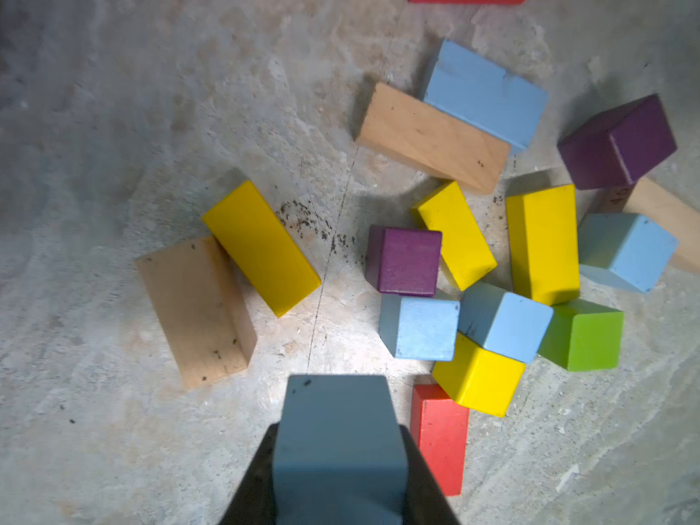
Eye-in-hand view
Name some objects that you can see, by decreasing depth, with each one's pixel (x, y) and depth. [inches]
red block: [439, 425], 6.6 in
yellow block: [467, 257], 6.2 in
yellow block: [542, 225], 6.2 in
green block: [581, 335], 6.0 in
yellow block: [477, 378], 5.9 in
natural wooden block: [397, 125], 5.6 in
yellow block: [243, 222], 5.6 in
purple block: [616, 147], 5.5 in
purple block: [402, 261], 5.4 in
natural wooden block: [198, 302], 5.1 in

